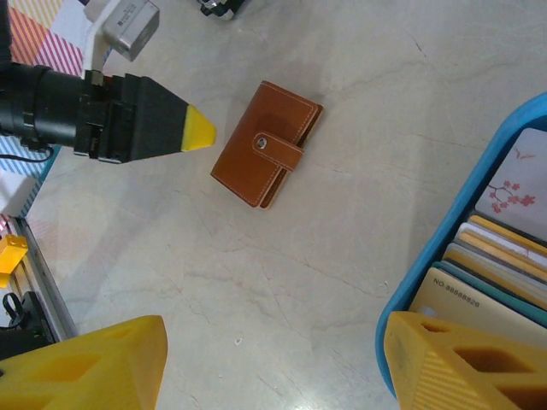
> If this photo were printed on thin paper and viewed from the printed side, on which side would the blue tray at 441,246 be: left or right?
Right
> Which vertical rule-of-thirds line is the blue tray at 441,246 farther from: left or right?
Left
